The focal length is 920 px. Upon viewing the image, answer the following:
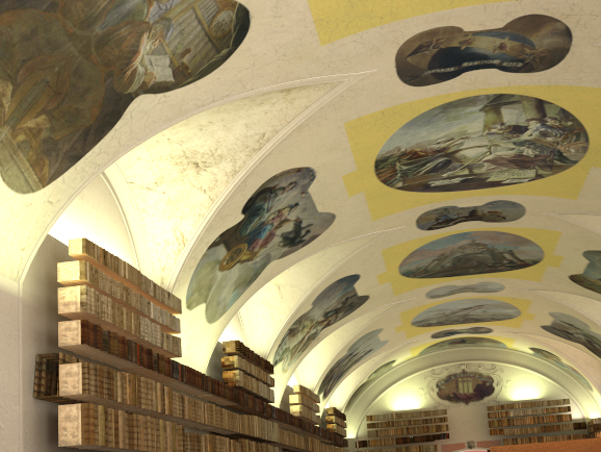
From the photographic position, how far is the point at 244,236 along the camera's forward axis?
1616cm

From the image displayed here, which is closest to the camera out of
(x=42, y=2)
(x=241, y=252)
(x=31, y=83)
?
(x=42, y=2)

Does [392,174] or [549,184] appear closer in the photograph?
[392,174]

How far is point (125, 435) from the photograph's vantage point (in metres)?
11.4

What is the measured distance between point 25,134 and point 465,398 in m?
31.6

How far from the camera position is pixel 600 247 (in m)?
21.3

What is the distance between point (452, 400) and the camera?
38.5 metres

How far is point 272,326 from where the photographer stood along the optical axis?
72.6ft

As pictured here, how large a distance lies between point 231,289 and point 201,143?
445 cm

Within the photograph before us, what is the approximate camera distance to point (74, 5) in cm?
885

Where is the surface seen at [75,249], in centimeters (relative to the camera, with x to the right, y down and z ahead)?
(-260, 28, 1086)

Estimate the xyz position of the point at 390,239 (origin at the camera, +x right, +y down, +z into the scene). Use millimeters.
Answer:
(2058, 299, 21054)

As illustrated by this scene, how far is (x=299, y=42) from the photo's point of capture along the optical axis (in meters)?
11.6

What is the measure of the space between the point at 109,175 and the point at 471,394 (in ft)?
90.7

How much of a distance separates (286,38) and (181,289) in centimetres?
534

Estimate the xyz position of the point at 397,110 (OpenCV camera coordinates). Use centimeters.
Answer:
(151, -177, 1445)

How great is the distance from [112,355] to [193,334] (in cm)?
522

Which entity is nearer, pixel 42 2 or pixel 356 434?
pixel 42 2

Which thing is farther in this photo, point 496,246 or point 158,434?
point 496,246

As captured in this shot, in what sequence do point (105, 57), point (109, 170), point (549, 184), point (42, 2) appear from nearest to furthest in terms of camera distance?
point (42, 2), point (105, 57), point (109, 170), point (549, 184)

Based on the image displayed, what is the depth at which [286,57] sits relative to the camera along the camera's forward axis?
1183 cm

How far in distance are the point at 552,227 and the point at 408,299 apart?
7603mm

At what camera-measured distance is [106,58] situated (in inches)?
385
